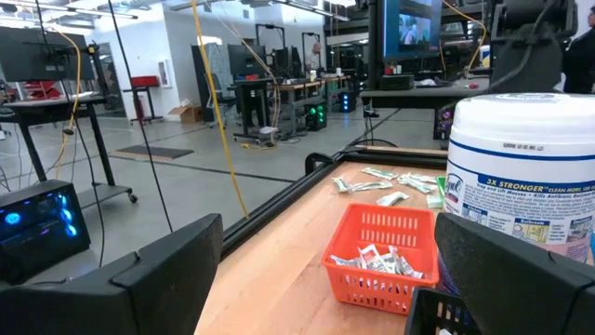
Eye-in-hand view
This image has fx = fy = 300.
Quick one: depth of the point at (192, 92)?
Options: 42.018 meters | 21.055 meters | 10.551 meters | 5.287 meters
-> 5.287 meters
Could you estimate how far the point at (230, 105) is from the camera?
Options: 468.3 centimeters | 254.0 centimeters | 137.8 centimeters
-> 468.3 centimeters
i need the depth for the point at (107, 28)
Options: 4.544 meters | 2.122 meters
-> 4.544 meters
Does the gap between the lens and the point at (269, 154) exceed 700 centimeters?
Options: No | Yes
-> No
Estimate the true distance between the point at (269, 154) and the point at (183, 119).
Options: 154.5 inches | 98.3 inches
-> 98.3 inches
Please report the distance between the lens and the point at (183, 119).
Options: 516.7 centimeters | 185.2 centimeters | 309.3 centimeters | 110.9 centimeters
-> 516.7 centimeters
